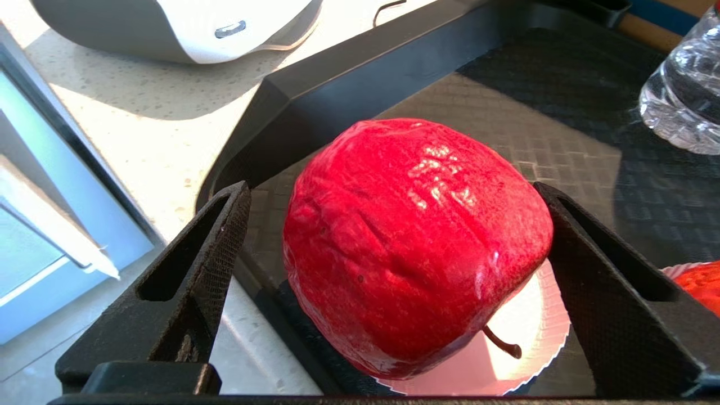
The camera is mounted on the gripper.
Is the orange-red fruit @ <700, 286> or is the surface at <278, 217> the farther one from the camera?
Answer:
the surface at <278, 217>
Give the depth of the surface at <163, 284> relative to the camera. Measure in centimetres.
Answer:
8.3 centimetres
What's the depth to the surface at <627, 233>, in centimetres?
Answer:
17.4 centimetres
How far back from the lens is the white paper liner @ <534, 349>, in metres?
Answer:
0.139 metres
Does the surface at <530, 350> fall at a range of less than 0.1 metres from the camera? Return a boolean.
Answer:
false
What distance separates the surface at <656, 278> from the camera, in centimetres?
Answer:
7.8 centimetres
